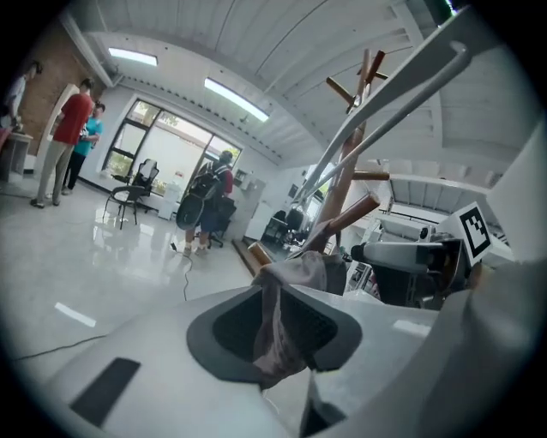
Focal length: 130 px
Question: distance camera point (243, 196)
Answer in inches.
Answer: 129 inches

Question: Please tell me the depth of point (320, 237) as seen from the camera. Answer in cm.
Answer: 17 centimeters

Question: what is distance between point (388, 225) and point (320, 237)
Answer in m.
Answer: 1.38 meters

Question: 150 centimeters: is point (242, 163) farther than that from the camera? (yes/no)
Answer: Yes

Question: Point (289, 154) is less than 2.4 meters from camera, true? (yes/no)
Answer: No

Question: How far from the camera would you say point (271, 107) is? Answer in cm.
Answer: 197 centimeters

